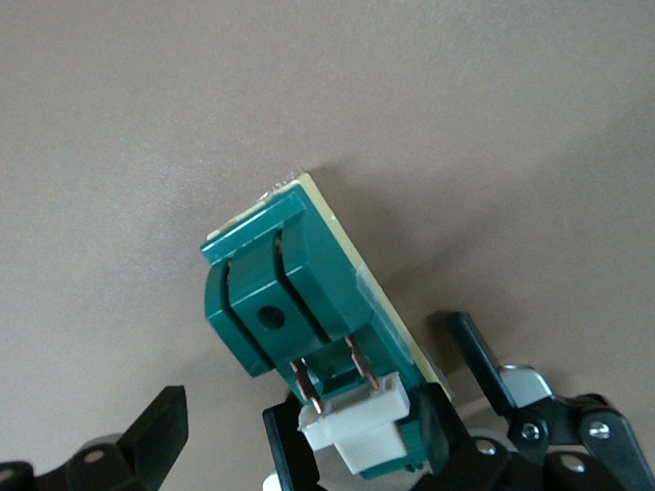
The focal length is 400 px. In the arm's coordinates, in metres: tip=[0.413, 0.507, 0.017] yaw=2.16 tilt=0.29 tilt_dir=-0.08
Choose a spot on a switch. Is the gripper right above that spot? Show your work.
Switch: pixel (298, 297)
Spot straight below the gripper: (303, 391)
Gap right in the image ≈ 0.007 m
Gap up in the image ≈ 0.057 m
Image right, in the arm's axes = (cos(yaw), sin(yaw)) = (cos(2.16), sin(2.16)) = (-0.556, 0.831)
Image up, in the arm's axes = (-sin(yaw), cos(yaw)) = (-0.831, -0.556)
Move = gap right × image right + gap up × image up = 0.007 × (-0.556, 0.831) + 0.057 × (-0.831, -0.556) = (-0.051, -0.026) m
Goal = tip + move = (0.413, 0.507) + (-0.051, -0.026) = (0.362, 0.481) m
Distance to move = √((-0.051)² + (-0.026)²) = 0.057 m
Lined up (within 0.02 m)? 0.057 ≥ 0.02, so no
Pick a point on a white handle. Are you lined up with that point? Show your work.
White handle: pixel (358, 431)
Spot straight below the gripper: (303, 391)
Gap right in the image ≈ 0.025 m
Gap up in the image ≈ 0.005 m (measured parallel to the ground, though from here the point appears below the landing spot)
Image right, in the arm's axes = (cos(yaw), sin(yaw)) = (cos(2.16), sin(2.16)) = (-0.556, 0.831)
Image up, in the arm's axes = (-sin(yaw), cos(yaw)) = (-0.831, -0.556)
Move = gap right × image right + gap up × image up = 0.025 × (-0.556, 0.831) + 0.005 × (-0.831, -0.556) = (-0.018, 0.018) m
Goal = tip + move = (0.413, 0.507) + (-0.018, 0.018) = (0.395, 0.525) m
Distance to move = √((-0.018)² + 0.018²) = 0.025 m
Lined up (within 0.02 m)? 0.025 ≥ 0.02, so no
